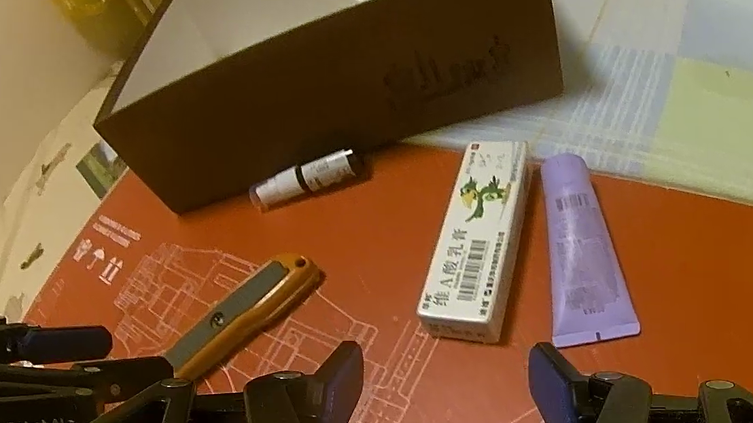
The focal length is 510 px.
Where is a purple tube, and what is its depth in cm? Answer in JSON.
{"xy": [592, 305], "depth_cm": 25.5}
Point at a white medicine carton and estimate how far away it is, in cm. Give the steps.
Position in the image: (467, 284)
Edge pixels: (441, 230), (517, 247)
Apparent span = √((517 - 441)² + (247 - 230)²) = 78 px
Actual span ≈ 4.3 cm
Depth = focal length · actual span / apparent span = 510 · 4.3 / 78 = 28.1 cm
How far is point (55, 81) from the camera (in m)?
1.286
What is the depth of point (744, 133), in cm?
30.0
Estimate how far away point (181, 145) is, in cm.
34.0
